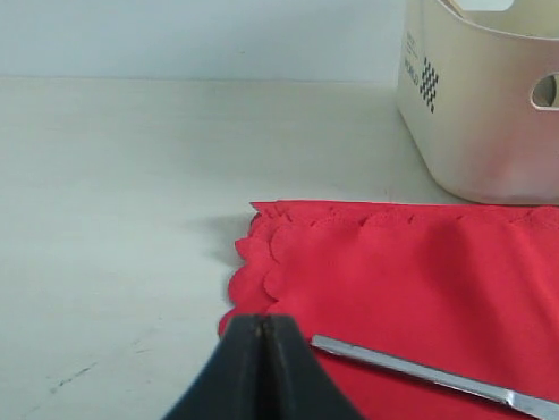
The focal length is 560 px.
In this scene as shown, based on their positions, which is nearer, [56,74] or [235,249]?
[235,249]

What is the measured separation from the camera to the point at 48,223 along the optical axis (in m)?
0.425

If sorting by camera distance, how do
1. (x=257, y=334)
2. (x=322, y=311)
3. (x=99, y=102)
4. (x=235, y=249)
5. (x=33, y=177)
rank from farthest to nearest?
(x=99, y=102) > (x=33, y=177) > (x=235, y=249) > (x=322, y=311) > (x=257, y=334)

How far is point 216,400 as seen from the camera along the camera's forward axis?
0.082 meters

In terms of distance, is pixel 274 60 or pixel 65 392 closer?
pixel 65 392

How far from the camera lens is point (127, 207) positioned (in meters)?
0.445

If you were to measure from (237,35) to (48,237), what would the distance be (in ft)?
1.103

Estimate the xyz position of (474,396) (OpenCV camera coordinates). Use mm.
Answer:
(104, 100, 306)

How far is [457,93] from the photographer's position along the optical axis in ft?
1.391

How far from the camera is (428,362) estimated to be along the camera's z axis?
1.061ft

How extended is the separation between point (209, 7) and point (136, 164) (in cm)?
22.2

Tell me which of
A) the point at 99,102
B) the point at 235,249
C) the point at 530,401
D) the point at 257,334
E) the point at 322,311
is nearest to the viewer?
the point at 257,334

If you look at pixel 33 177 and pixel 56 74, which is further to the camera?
pixel 56 74

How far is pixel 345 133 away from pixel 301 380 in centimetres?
48.2

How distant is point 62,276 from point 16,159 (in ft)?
0.579

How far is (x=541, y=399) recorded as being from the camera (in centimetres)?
30.4

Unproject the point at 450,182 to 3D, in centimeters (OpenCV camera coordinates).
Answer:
(13.8, -2.2, 45.6)

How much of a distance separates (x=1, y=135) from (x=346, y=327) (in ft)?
1.288

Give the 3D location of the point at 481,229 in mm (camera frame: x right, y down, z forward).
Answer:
(144, 14, 405)

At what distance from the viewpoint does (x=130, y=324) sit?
0.345 meters

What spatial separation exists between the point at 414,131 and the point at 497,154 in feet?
0.420

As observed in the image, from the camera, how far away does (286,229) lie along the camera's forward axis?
1.321 feet

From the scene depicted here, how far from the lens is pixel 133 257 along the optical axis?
39.6 centimetres
